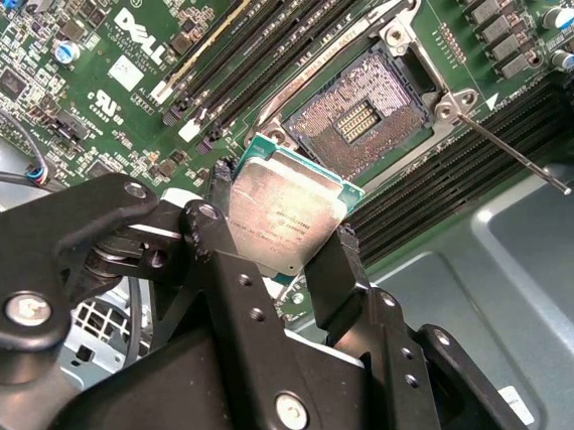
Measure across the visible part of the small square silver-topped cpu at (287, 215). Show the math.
Physical span ≈ 4.0 cm
Edges: (230, 184), (328, 238)
Span in pixels = √((328 - 230)² + (238 - 184)²) = 112 px
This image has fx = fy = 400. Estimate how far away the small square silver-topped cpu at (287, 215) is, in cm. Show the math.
Depth = focal length · physical span / span in pixels = 400 · 4.0 / 112 = 14.3 cm
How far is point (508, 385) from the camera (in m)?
0.16
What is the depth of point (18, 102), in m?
0.20
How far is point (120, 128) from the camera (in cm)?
20.6
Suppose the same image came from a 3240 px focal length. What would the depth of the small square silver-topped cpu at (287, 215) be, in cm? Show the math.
Depth = focal length · physical span / span in pixels = 3240 · 4.0 / 112 = 115.7 cm
